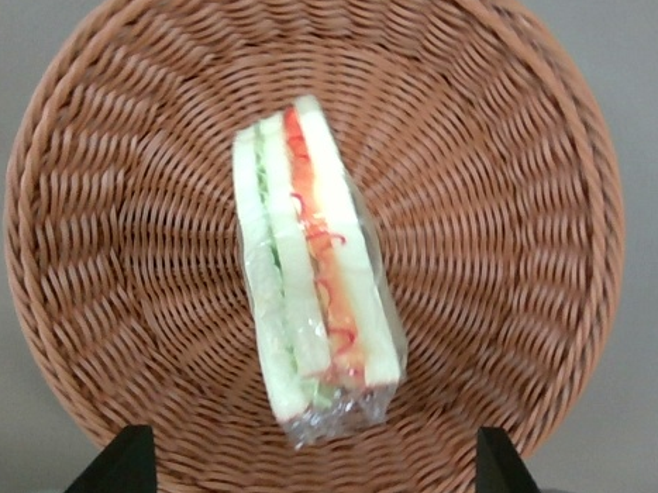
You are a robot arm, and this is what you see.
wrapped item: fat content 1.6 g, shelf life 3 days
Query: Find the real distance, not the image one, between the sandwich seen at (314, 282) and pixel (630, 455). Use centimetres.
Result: 24.7 centimetres
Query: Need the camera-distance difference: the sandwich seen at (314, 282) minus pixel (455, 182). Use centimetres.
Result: -7.8 centimetres
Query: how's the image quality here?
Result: it's evenly lit but a bit soft and grainy.
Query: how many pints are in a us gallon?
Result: 8 pints
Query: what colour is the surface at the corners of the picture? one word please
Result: grey
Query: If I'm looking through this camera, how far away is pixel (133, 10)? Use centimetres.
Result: 24.4 centimetres
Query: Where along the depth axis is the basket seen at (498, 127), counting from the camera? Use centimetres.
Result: 27.8 centimetres
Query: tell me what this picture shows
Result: a sandwich in clear wrapping lies in a round brown woven basket, with two dark gripper tips at the bottom edge.
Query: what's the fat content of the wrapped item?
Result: 1.6 g
